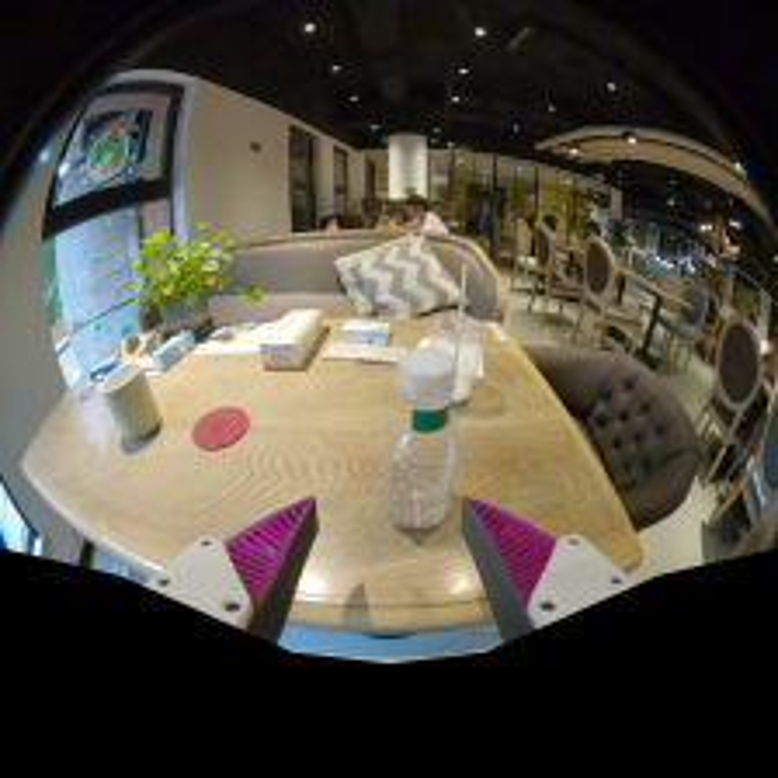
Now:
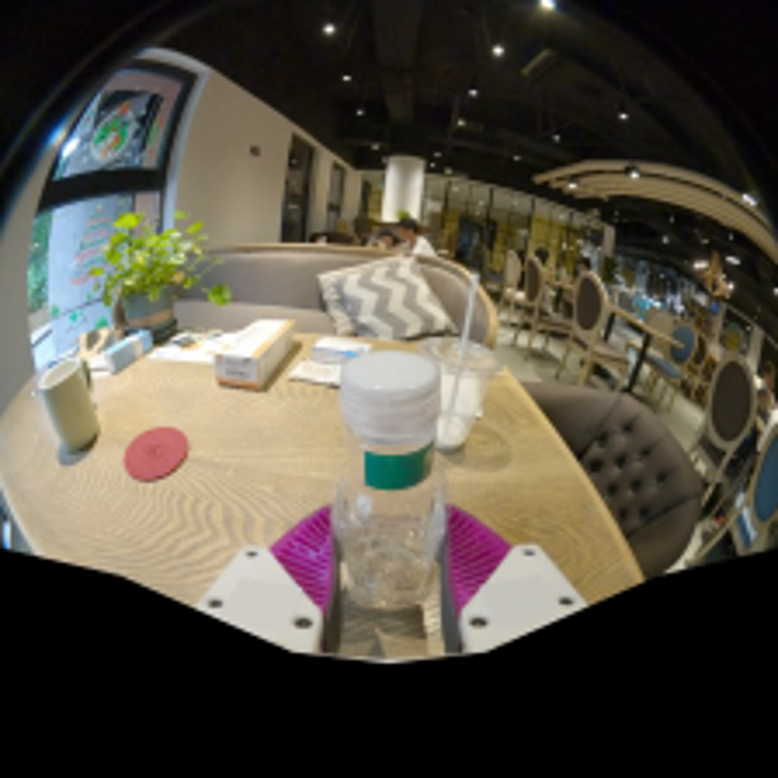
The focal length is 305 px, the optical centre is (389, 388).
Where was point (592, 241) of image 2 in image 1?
[600, 204]
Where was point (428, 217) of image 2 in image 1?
[436, 190]
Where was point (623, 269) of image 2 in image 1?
[633, 231]
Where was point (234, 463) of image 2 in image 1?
[289, 426]
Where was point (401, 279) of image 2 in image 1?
[413, 258]
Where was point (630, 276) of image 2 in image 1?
[641, 237]
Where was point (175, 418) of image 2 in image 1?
[232, 399]
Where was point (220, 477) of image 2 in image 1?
[279, 437]
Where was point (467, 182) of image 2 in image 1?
[470, 154]
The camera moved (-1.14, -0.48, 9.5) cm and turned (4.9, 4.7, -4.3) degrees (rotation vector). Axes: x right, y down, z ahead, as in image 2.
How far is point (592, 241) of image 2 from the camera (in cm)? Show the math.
Match in image 1: (600, 204)
Lens distortion: too large to triangulate
Depth ~ 493.3 cm
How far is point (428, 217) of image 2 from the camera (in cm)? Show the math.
Match in image 1: (436, 190)
Lens distortion: too large to triangulate
Depth ~ 525.8 cm
